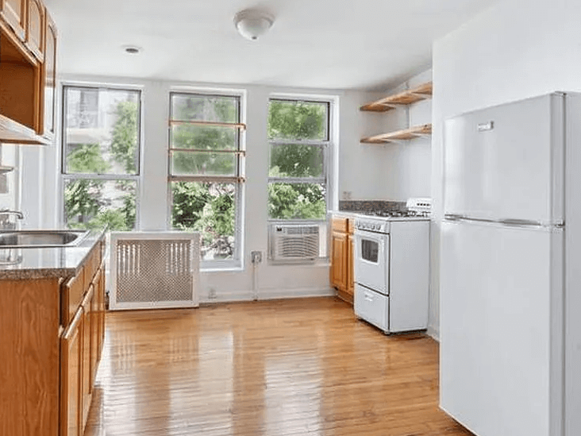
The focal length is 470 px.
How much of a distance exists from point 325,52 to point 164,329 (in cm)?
284

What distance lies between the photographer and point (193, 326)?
415 centimetres

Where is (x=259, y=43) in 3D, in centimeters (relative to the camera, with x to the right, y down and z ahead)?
(-27, -149, 387)

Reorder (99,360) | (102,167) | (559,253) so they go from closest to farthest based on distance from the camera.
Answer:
(559,253)
(99,360)
(102,167)

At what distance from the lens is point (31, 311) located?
151 cm

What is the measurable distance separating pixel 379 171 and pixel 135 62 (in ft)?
9.88

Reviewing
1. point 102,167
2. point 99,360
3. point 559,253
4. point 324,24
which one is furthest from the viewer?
point 102,167

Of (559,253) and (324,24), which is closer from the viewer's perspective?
(559,253)

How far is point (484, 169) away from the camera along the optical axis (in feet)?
7.71

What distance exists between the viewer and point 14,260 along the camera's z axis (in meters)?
1.65

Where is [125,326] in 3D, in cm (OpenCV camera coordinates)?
(-145, 94, 403)

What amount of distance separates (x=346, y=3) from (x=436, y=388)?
2.59 m

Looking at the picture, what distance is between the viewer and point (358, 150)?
5505 millimetres

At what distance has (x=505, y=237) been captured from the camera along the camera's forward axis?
2224mm

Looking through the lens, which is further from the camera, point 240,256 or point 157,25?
point 240,256

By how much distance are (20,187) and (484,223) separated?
353 centimetres

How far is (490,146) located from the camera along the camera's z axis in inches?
90.9

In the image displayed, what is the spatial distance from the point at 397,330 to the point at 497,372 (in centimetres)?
187

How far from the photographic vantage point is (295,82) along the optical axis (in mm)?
5078

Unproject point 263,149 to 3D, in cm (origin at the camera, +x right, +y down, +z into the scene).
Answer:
(-32, -78, 519)

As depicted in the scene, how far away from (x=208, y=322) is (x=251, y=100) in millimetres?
2427

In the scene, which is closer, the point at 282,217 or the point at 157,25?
the point at 157,25

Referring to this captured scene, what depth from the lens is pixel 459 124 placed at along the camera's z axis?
2529 mm
